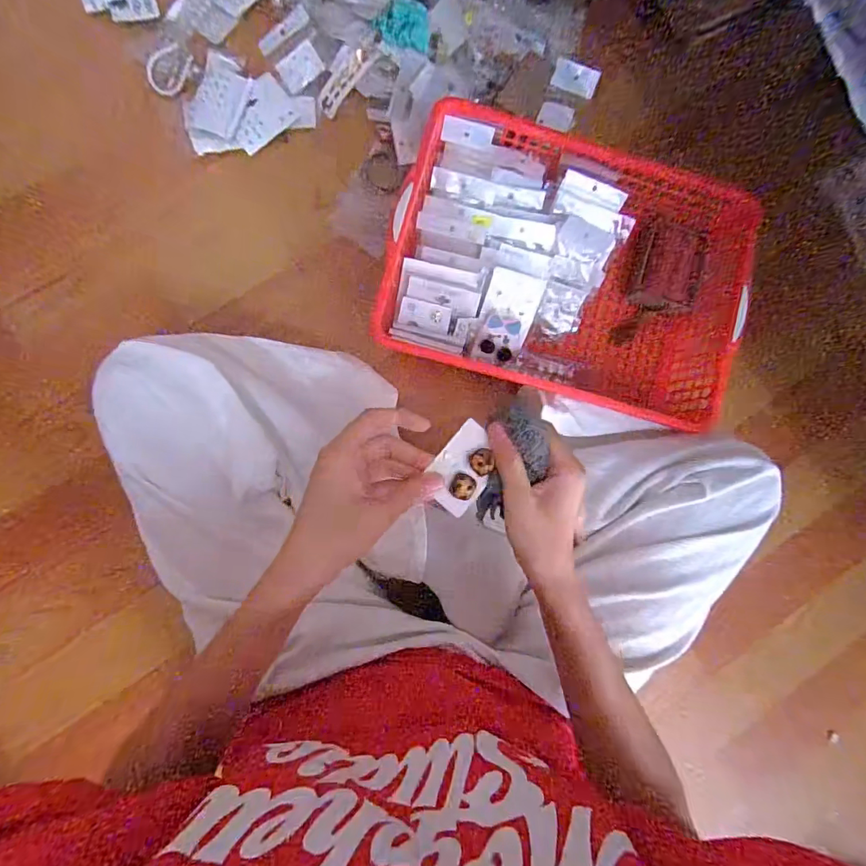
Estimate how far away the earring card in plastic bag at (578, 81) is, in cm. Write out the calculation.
Edge pixels: (553, 70), (597, 87)
True size: about 5.9 cm
Size in pixels = sqrt((597 - 553)^2 + (87 - 70)^2) = 47 px
Focal length: about 460 px
Distance from the camera = focal length * true size / size in pixels = 460 * 5.9 / 47 = 57.7 cm
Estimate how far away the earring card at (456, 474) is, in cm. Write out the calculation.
Edge pixels: (487, 434), (432, 499)
True size: about 6.4 cm
Size in pixels = sqrt((487 - 432)^2 + (499 - 434)^2) = 85 px
Distance from the camera = focal length * true size / size in pixels = 460 * 6.4 / 85 = 34.6 cm
